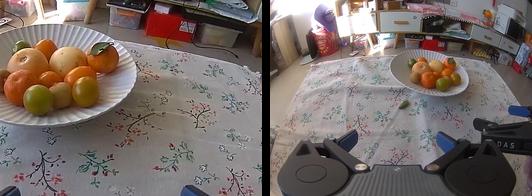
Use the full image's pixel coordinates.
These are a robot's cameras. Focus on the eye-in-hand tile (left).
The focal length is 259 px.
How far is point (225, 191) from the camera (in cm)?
23.6
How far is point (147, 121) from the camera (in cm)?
29.5
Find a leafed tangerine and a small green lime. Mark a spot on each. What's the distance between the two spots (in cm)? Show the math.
Leafed tangerine: pixel (103, 58), depth ≈ 28.7 cm
Small green lime: pixel (20, 45), depth ≈ 31.3 cm
Offset across the image ≈ 11.0 cm
Depth offset = 31.3 - 28.7 = 2.6 cm
Straight-line distance = sqrt(offset across the image^2 + depth offset^2) = sqrt(11.0^2 + 2.6^2) = 11.3 cm
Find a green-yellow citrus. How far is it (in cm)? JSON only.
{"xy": [37, 99], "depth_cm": 23.6}
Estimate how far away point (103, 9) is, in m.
1.165
